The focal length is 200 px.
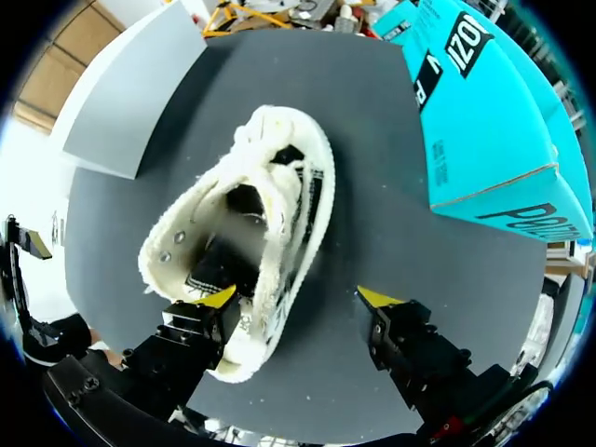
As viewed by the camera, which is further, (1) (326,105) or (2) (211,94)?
(2) (211,94)

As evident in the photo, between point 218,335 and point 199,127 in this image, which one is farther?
point 199,127

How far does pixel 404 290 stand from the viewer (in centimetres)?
17.2

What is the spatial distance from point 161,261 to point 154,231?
21mm

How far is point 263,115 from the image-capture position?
0.459 ft

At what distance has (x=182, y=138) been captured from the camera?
0.714 ft

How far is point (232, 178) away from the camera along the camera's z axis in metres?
0.113

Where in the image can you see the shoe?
(244,228)

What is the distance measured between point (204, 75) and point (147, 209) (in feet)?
0.747

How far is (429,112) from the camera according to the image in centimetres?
16.3

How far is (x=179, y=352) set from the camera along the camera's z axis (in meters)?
0.049

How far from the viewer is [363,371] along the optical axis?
166mm

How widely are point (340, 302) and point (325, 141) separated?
0.148m

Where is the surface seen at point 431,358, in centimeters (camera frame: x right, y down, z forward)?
(4.5, 4.7, 4.3)

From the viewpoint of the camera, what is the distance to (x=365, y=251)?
0.181 m

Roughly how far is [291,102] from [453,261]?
26.3 cm

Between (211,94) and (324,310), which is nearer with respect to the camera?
(324,310)

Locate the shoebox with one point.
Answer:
(484, 122)

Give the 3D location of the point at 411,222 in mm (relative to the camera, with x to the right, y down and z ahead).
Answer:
(116, 1, 179)
